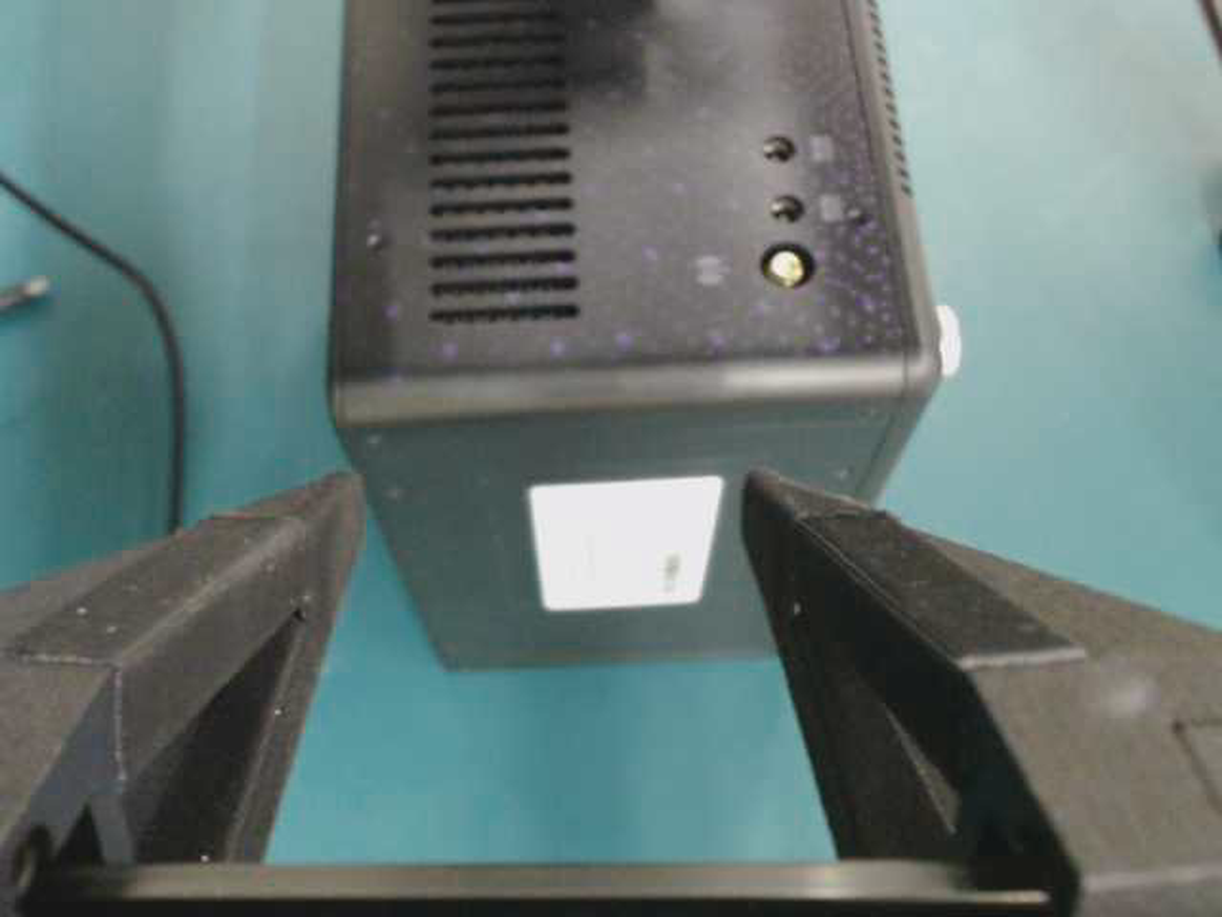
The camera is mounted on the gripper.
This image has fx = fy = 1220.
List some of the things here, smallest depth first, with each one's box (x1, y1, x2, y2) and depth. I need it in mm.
1. black metal box: [332, 0, 939, 667]; 246 mm
2. black cable: [0, 172, 185, 533]; 477 mm

